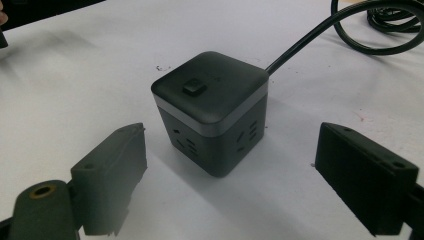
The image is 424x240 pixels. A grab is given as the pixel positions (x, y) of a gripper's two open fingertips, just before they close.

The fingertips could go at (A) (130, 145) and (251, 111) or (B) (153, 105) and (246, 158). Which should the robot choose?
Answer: B

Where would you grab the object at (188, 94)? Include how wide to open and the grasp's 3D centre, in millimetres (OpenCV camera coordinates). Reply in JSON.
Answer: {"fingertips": [[152, 128], [271, 98]], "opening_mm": 89, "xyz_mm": [1, -5, 156]}

